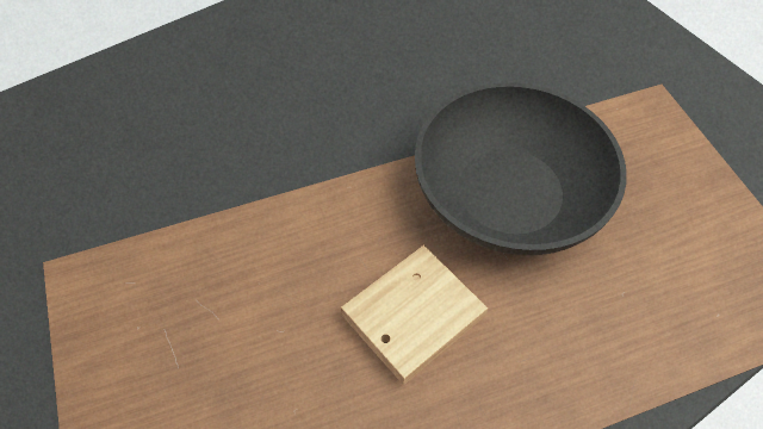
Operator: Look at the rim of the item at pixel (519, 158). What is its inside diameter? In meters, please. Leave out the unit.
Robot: 0.165
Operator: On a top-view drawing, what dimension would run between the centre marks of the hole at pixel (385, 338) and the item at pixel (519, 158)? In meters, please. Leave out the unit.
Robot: 0.183
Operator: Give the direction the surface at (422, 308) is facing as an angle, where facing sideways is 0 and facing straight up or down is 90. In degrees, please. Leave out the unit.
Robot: 90
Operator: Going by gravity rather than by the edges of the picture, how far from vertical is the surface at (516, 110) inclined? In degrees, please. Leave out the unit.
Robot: 37
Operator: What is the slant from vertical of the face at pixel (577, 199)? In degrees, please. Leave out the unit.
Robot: 55
